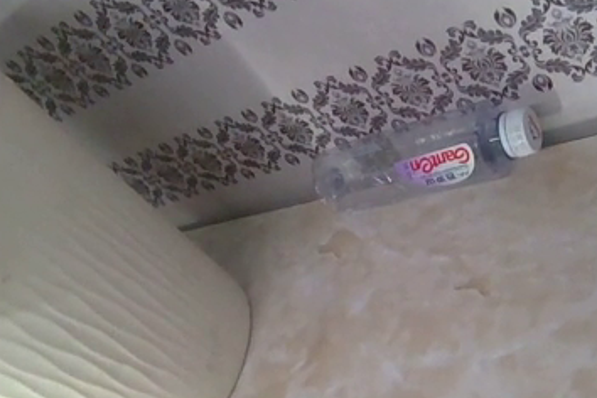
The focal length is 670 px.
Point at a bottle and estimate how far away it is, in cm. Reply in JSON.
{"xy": [459, 149], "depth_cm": 45.3}
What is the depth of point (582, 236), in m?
0.407
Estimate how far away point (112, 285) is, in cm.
44.5
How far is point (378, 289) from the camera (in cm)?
49.1
